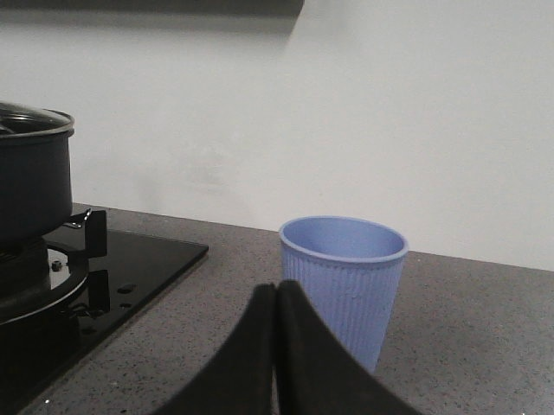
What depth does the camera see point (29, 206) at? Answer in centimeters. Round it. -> The depth of point (29, 206) is 34 centimeters.
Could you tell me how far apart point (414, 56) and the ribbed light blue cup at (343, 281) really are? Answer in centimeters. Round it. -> The distance separating point (414, 56) and the ribbed light blue cup at (343, 281) is roughly 36 centimeters.
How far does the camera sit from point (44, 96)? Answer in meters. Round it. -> Relative to the camera, point (44, 96) sits at a depth of 0.64 meters.
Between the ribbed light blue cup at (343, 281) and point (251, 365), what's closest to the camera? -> Of the two, the ribbed light blue cup at (343, 281) and point (251, 365), the one nearest the camera is point (251, 365).
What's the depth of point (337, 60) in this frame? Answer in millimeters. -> The distance between the lens and point (337, 60) is 531 millimeters.
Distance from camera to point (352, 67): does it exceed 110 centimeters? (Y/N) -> N.
